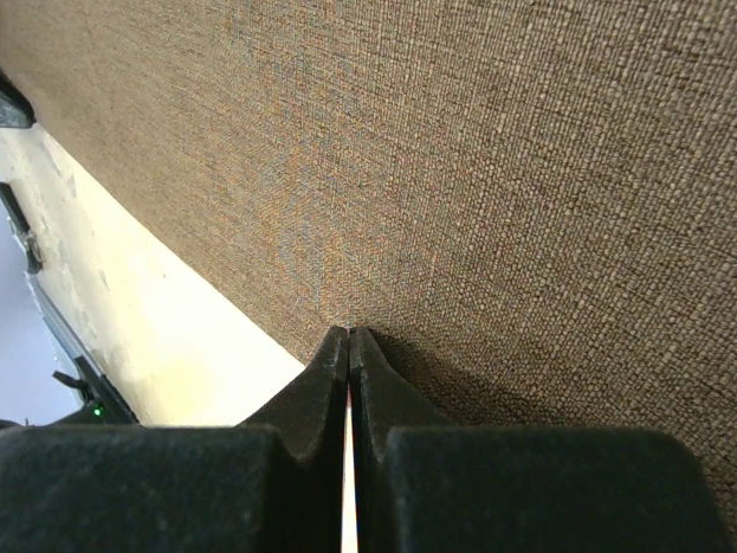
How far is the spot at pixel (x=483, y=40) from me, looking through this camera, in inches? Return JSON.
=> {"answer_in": 3.6}
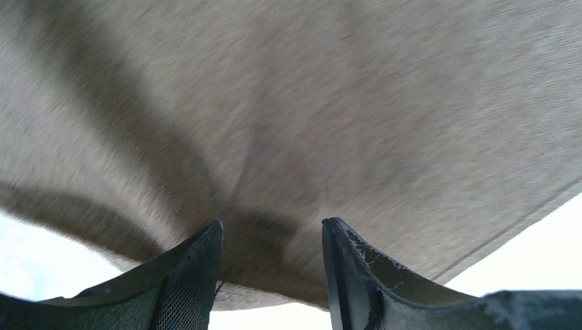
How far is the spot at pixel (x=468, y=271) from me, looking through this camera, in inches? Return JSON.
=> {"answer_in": 7.6}
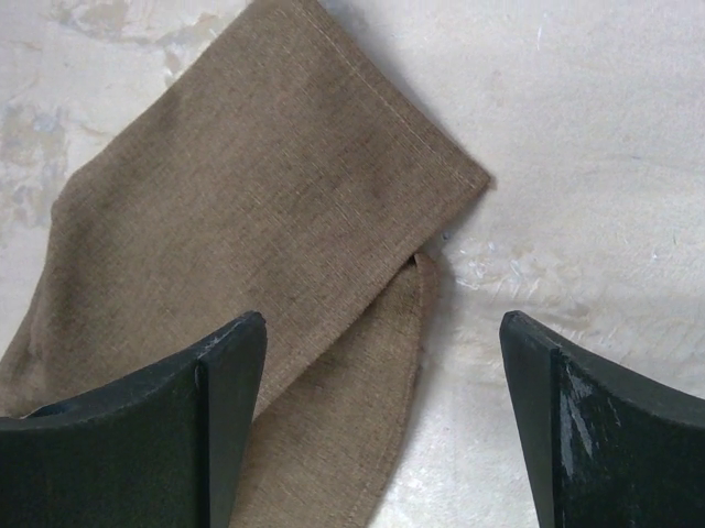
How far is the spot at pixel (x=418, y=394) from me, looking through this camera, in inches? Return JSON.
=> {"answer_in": 8.3}
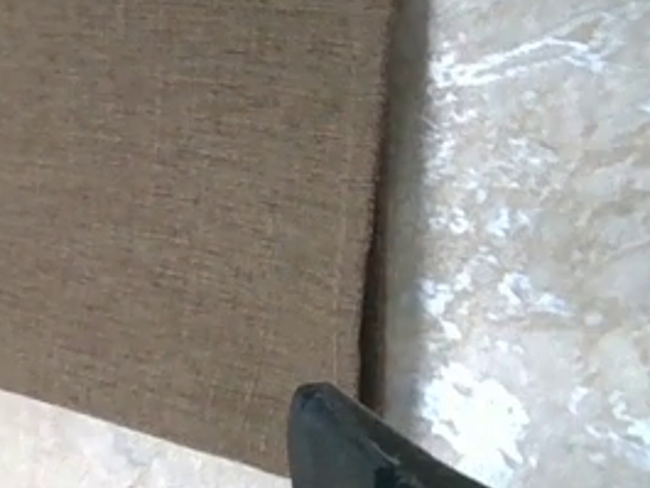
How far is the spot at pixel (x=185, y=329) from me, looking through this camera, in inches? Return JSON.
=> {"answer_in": 9.6}
